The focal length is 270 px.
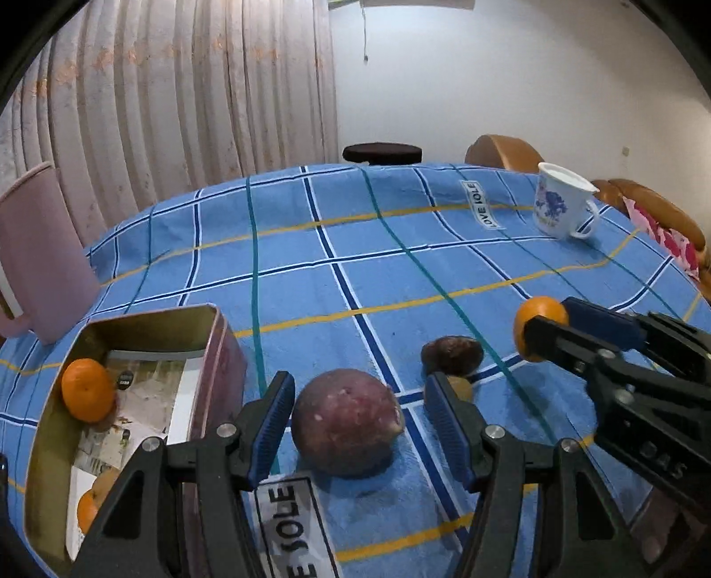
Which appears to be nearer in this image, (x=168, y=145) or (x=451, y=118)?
(x=168, y=145)

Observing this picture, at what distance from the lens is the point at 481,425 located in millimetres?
77

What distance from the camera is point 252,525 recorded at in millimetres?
95

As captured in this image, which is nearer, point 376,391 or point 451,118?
point 376,391

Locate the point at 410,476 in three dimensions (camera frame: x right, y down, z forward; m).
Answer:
(0.027, 0.086, 0.117)

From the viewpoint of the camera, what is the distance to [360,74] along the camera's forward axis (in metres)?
1.783

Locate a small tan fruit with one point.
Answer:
(460, 388)

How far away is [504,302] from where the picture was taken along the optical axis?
21.3cm

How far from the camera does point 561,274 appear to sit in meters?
0.243

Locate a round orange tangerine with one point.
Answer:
(88,396)

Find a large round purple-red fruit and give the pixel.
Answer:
(348, 420)

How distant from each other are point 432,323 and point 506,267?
0.126m

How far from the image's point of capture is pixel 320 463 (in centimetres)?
10.0

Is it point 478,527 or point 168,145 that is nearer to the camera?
point 478,527

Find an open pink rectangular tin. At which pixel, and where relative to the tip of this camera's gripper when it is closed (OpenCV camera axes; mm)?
(225, 351), offset (-76, -9, 12)

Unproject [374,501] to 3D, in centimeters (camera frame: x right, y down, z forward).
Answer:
(0.8, 9.5, 10.8)

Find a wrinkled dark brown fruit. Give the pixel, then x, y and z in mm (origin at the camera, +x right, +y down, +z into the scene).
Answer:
(452,354), at (52, 26, 142)

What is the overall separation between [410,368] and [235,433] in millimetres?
120

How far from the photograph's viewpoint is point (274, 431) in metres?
0.087

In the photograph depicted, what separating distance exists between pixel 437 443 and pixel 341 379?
0.069 meters

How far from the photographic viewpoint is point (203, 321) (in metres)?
0.157

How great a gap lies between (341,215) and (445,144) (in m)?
2.345
